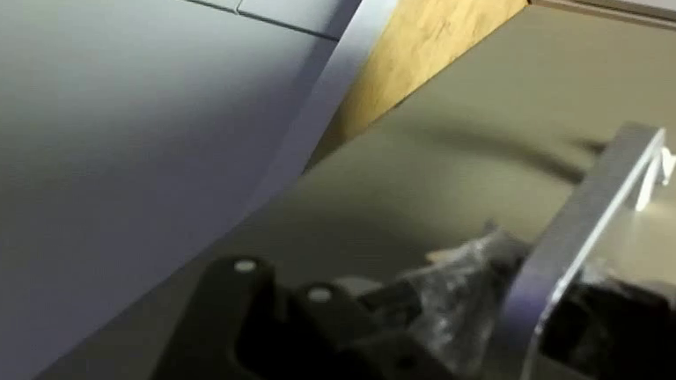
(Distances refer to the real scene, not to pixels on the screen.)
Input: How much is the distance from the point at <49, 142> to the point at <130, 151>?
Output: 8 centimetres
Input: From where the camera is, is the point at <436, 328> the more distant one compared to the point at <49, 142>?
Output: No
Input: Which is farther out, the point at <130, 151> or the point at <648, 91>?
Output: The point at <130, 151>
Input: Which lies at the greater depth: the point at <49, 50> or the point at <400, 307>?
Output: The point at <49, 50>
